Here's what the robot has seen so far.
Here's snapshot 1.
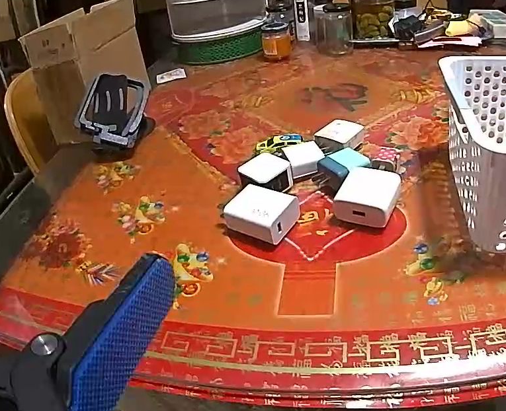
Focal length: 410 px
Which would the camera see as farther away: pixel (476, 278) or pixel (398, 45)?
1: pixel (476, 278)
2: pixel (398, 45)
2

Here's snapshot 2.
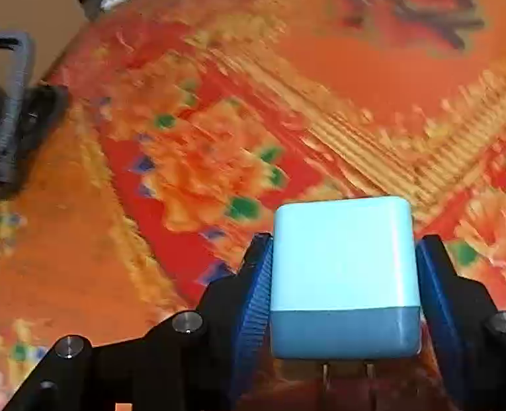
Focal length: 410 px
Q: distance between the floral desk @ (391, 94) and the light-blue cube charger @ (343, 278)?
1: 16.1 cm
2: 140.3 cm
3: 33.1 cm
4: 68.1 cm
1

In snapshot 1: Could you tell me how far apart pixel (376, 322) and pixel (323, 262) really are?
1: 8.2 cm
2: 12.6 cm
1

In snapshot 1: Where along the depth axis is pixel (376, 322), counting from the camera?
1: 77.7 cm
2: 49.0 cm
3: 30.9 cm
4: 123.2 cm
3

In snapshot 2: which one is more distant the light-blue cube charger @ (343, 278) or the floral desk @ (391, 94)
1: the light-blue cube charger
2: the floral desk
2

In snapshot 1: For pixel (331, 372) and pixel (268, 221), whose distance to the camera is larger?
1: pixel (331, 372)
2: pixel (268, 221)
2

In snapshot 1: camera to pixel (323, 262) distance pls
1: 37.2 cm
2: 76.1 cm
1

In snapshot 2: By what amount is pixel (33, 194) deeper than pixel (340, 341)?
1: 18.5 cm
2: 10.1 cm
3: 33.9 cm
1

